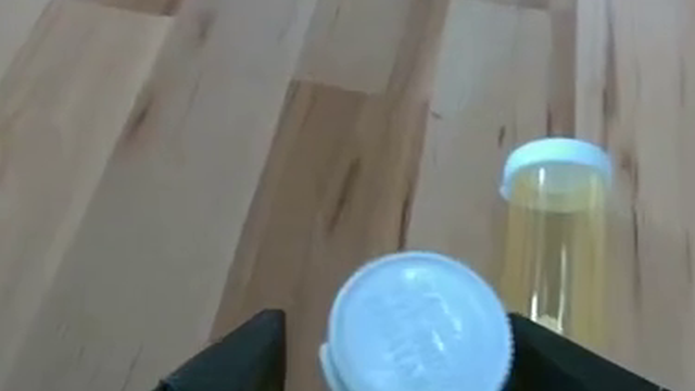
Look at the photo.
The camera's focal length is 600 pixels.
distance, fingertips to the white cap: 2.7 cm
